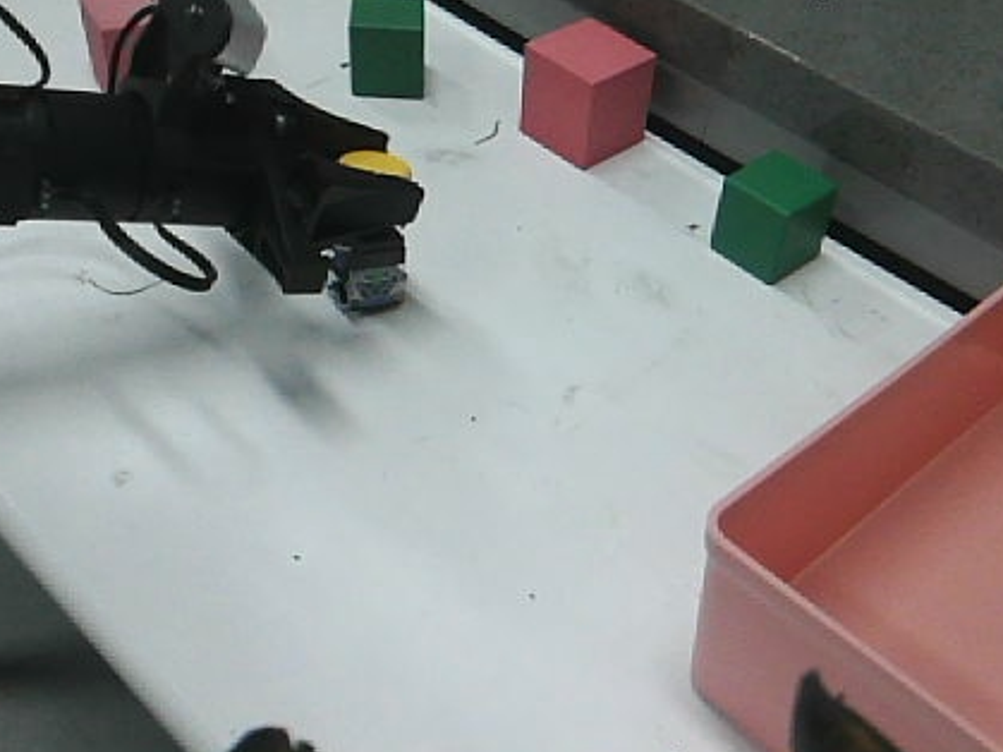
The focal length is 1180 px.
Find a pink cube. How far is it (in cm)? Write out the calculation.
Location: (587, 92)
Opposite edges: (583, 166), (592, 20)
Size in the image = sqrt((592 - 583)^2 + (166 - 20)^2) = 146 px
Actual size: about 9.2 cm
Distance from the camera = focal length * actual size / size in the image = 1180 * 9.2 / 146 = 74.4 cm
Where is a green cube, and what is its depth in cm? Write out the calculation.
Location: (779, 199)
Opposite edges: (745, 268), (797, 163)
Size in the image = sqrt((797 - 745)^2 + (268 - 163)^2) = 117 px
Actual size: about 6.5 cm
Distance from the camera = focal length * actual size / size in the image = 1180 * 6.5 / 117 = 65.6 cm
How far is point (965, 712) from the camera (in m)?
0.499
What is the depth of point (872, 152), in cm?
66.9
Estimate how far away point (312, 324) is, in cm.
63.2
